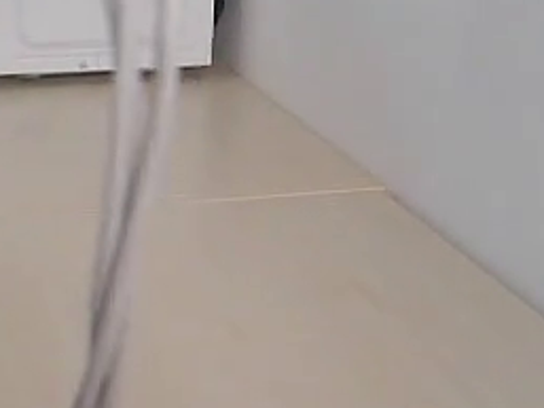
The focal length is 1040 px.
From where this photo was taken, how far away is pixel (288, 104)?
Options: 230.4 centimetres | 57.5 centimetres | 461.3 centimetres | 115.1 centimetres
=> 115.1 centimetres
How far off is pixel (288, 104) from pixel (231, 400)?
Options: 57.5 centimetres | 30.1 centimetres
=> 57.5 centimetres
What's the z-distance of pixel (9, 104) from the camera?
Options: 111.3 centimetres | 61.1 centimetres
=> 111.3 centimetres
